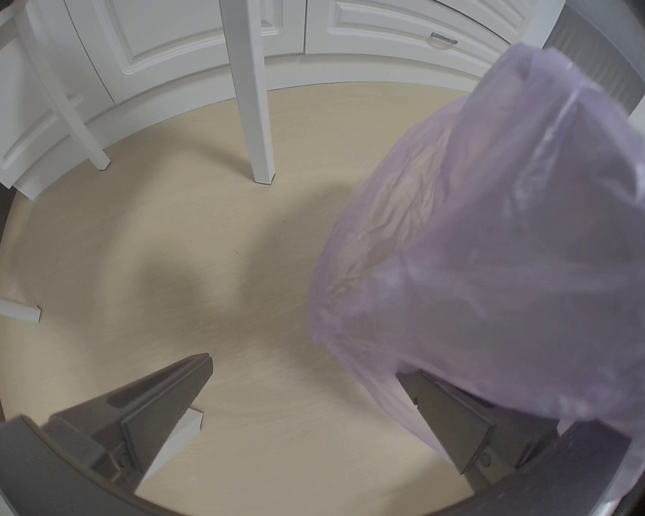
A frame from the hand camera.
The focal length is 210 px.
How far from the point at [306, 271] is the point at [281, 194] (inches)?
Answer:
4.7 inches
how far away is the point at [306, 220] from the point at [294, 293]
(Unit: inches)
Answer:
3.9 inches
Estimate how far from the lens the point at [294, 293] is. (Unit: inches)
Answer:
9.2 inches
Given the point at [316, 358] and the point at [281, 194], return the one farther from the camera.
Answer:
The point at [281, 194]
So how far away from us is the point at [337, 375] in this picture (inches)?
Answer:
8.2 inches
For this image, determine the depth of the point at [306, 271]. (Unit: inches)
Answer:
9.7 inches
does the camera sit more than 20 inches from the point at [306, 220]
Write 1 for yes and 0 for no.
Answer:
0
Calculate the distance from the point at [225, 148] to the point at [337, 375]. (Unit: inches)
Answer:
15.0 inches
